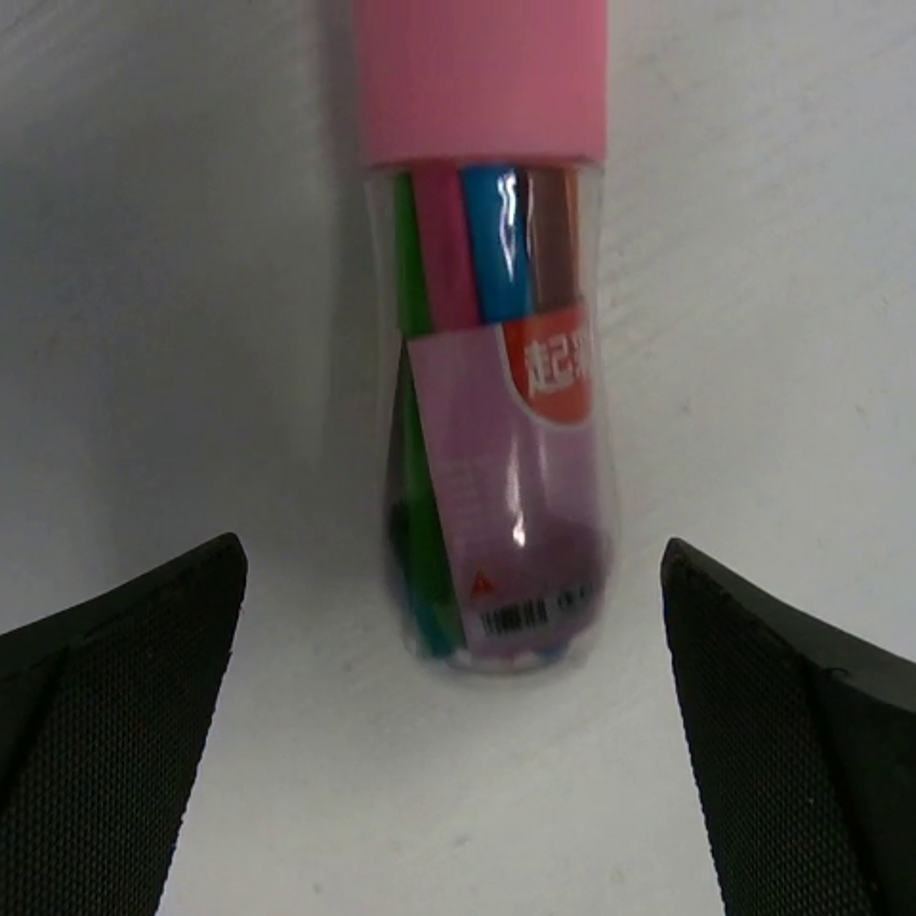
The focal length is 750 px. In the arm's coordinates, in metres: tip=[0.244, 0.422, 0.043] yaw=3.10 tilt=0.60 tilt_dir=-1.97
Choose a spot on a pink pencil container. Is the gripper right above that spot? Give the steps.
Pink pencil container: at (483, 90)
Going straight down, the gripper lands at: (449, 552)
Gap right in the image ≈ 0.003 m
Gap up in the image ≈ 0.081 m
Image right, in the arm's axes = (cos(yaw), sin(yaw)) = (cos(3.10), sin(3.10)) = (-0.999, 0.042)
Image up, in the arm's axes = (-sin(yaw), cos(yaw)) = (-0.042, -0.999)
Move = gap right * image right + gap up * image up = 0.003 * (-0.999, 0.042) + 0.081 * (-0.042, -0.999) = (-0.006, -0.081) m
New position = tip + move = (0.244, 0.422) + (-0.006, -0.081) = (0.238, 0.341) m
Length of the move = sqrt((-0.006)^2 + (-0.081)^2) = 0.081 m
Lined up (within 0.02 m)? 0.081 >= 0.02, so no
